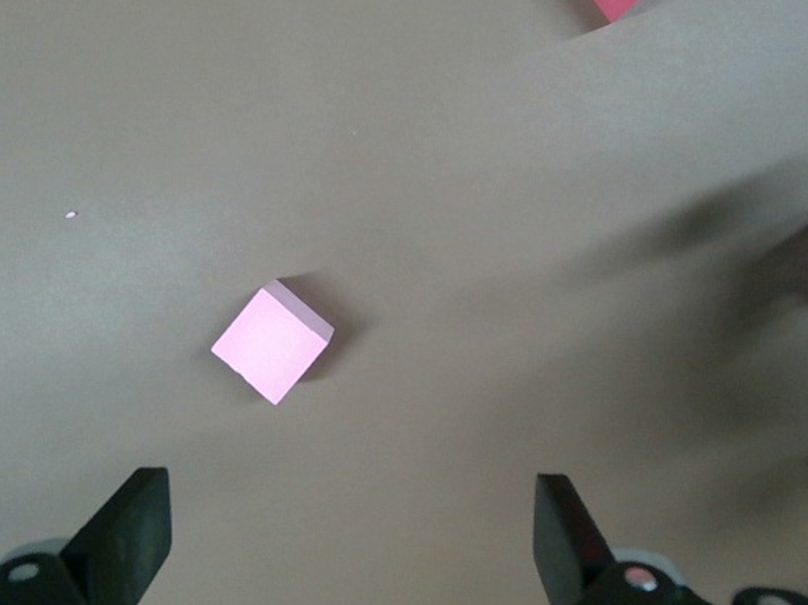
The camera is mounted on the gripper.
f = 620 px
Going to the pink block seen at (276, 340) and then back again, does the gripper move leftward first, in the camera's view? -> yes
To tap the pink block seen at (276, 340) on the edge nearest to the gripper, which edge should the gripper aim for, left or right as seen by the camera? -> right
